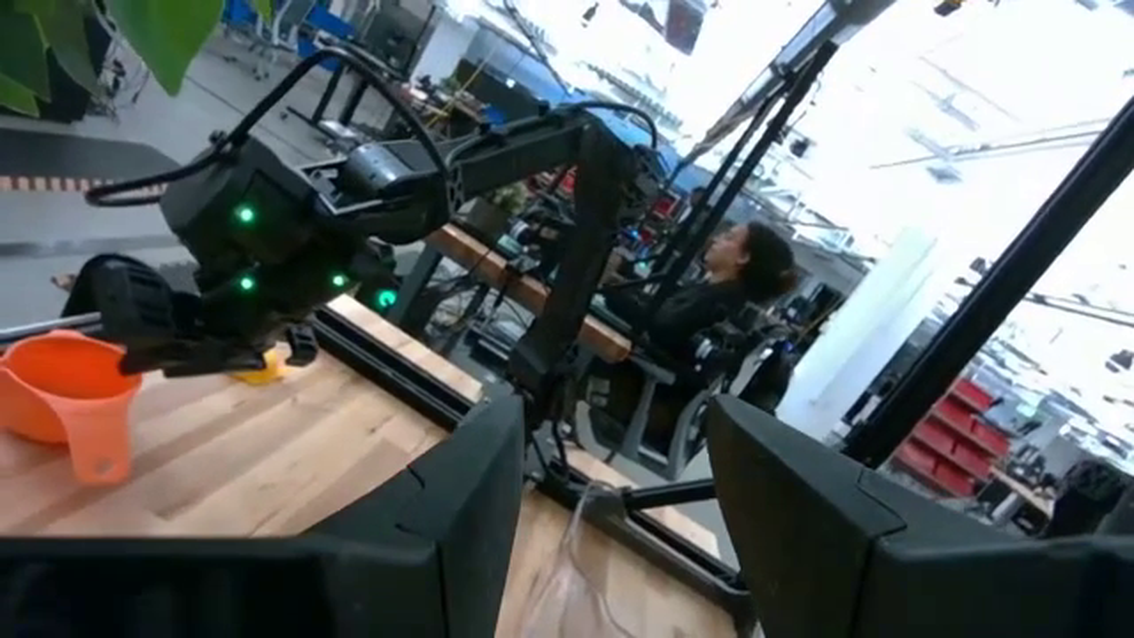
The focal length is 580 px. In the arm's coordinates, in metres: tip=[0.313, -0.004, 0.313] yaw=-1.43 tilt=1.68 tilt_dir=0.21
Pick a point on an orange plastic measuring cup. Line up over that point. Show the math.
Orange plastic measuring cup: pixel (64, 408)
Spot straight below the gripper: below the picture
Error right in the picture ≈ -0.246 m
Error up in the picture ≈ 0.255 m
Picture right, in the arm's axes = (cos(yaw), sin(yaw)) = (cos(-1.43), sin(-1.43)) = (0.140, -0.990)
Picture up, in the arm's axes = (-sin(yaw), cos(yaw)) = (0.990, 0.140)
Move = error right × picture right + error up × picture up = -0.246 × (0.140, -0.990) + 0.255 × (0.990, 0.140) = (0.218, 0.279) m
Goal = tip + move = (0.313, -0.004) + (0.218, 0.279) = (0.531, 0.275) m
Distance to move = √(0.218² + 0.279²) = 0.354 m
Lined up already (within 0.02 m)? 0.354 ≥ 0.02, so no
